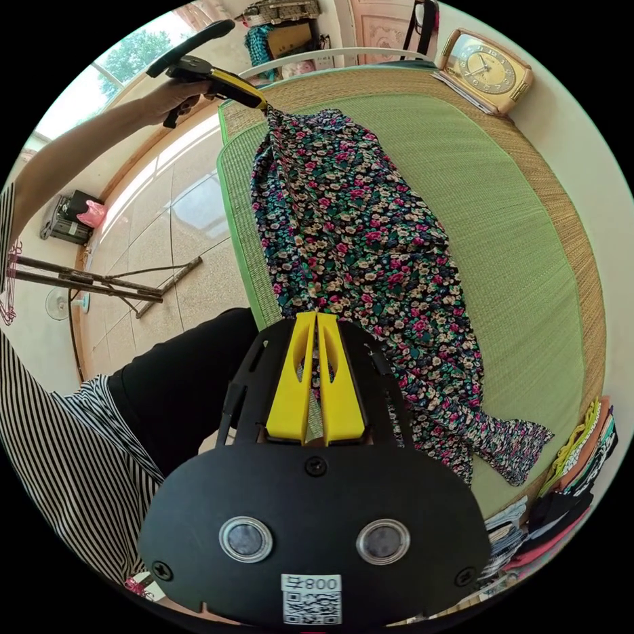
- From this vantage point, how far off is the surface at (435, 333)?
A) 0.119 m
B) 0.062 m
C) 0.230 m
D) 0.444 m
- C) 0.230 m
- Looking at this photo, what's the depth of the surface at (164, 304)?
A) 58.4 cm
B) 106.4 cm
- B) 106.4 cm
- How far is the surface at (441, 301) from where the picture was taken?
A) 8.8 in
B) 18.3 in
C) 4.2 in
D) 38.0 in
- A) 8.8 in
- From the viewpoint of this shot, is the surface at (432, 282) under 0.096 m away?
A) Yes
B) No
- B) No
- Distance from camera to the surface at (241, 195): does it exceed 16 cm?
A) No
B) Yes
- B) Yes
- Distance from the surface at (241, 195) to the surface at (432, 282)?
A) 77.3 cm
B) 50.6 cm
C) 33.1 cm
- C) 33.1 cm
